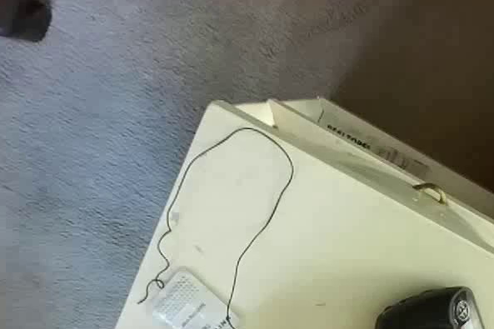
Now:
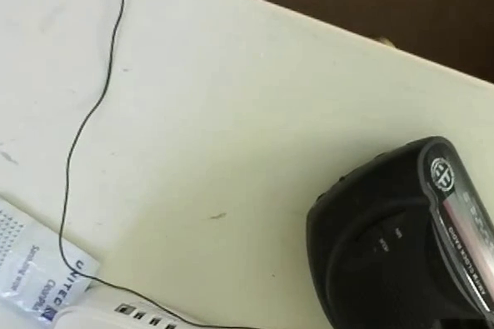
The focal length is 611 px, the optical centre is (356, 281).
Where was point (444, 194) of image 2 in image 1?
[462, 322]
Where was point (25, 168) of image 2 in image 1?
[208, 257]
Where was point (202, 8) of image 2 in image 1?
[338, 188]
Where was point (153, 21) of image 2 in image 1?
[307, 190]
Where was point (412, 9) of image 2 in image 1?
[459, 110]
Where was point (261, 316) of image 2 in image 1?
out of view
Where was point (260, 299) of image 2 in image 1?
out of view
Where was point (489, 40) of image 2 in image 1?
out of view
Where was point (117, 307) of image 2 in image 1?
out of view
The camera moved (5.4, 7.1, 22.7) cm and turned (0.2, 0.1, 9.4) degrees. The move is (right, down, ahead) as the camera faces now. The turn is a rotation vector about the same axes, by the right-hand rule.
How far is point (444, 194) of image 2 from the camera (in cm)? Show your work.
Match in image 1: (462, 322)
Lens distortion: small
Without the rotation = (462, 322) rotated by (-0.2, -0.1, -9.4) degrees = (466, 306)
Shift in y = 306 - 194 = 112 px
Pixels from centre = 306 - 281 = 25 px
Depth = (focal length × move down - pixels from centre × move ahead) / shift = (611 × 7.1 - 25 × 22.7) / 112 = (4338.1 - 567.5) / 112 = 3770.6 / 112 = 33.7 cm
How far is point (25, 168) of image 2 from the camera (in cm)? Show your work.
Match in image 1: (208, 257)
Lens distortion: small
Without the rotation = (208, 257) rotated by (-0.2, -0.1, -9.4) degrees = (205, 284)
Shift in x = 205 - 25 = 180 px
Pixels from centre = 205 - 356 = -151 px
Depth = (focal length × move right - pixels from centre × move ahead) / shift = (611 × 5.4 - (-151) × 22.7) / 180 = (3299.4 - (-3427.7)) / 180 = 6727.1 / 180 = 37.4 cm
